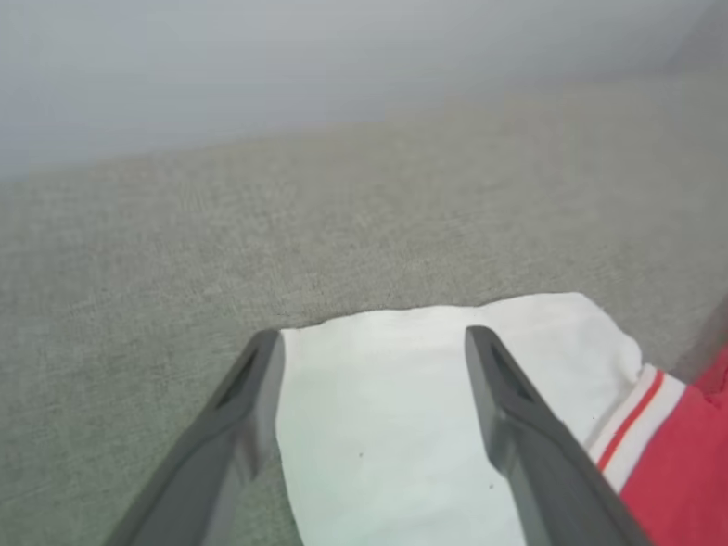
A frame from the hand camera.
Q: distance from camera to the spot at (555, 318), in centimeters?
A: 23.0
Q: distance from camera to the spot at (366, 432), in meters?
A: 0.188
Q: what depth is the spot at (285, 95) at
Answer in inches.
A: 14.1
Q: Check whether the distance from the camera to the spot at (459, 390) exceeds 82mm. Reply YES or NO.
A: YES
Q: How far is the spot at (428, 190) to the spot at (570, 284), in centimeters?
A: 9.8
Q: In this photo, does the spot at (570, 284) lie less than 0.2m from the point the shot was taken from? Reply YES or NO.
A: NO
